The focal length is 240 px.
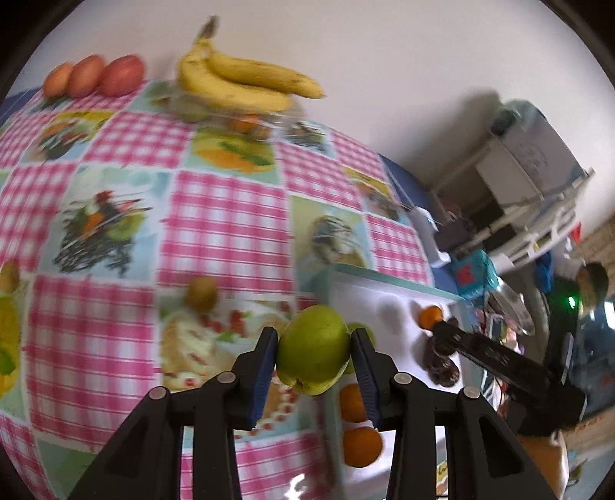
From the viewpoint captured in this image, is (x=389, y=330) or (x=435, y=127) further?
(x=435, y=127)

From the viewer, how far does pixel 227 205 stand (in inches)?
8.19

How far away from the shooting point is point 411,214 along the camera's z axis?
0.41 meters

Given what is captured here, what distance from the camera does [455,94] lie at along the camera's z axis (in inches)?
13.37

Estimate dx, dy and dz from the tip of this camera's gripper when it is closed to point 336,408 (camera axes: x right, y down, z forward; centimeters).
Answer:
(1.9, 6.7, 2.2)

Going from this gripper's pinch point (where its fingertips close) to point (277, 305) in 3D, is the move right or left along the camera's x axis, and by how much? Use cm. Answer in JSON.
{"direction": "left", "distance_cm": 2.8}

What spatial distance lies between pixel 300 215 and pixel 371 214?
0.12 metres

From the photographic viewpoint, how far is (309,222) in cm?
25.4

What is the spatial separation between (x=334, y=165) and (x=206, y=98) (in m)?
0.22

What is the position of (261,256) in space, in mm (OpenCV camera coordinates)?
(-45, -13, 210)

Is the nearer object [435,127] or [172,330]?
[172,330]

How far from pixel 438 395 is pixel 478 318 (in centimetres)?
47.9

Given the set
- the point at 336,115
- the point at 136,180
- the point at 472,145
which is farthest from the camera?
the point at 472,145

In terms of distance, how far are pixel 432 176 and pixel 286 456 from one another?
2.331 ft

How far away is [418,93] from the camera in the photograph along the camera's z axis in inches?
13.83

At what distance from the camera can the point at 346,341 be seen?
0.11 m

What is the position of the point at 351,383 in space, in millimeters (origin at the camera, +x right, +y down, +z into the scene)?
(34, 95, 180)

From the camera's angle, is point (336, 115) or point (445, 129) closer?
point (336, 115)

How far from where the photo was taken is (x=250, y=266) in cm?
20.0

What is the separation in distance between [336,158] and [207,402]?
0.40 meters

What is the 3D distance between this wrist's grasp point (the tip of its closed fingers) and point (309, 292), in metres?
0.09

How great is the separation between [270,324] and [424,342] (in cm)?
20.9

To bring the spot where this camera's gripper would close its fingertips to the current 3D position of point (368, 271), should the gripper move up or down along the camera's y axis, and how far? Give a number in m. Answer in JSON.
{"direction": "up", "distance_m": 0.034}

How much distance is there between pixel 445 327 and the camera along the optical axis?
202 millimetres

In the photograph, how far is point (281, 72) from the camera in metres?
0.23

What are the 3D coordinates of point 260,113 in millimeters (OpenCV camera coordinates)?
(-62, -192, 237)

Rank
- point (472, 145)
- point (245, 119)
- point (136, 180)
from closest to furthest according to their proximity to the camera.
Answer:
1. point (136, 180)
2. point (245, 119)
3. point (472, 145)
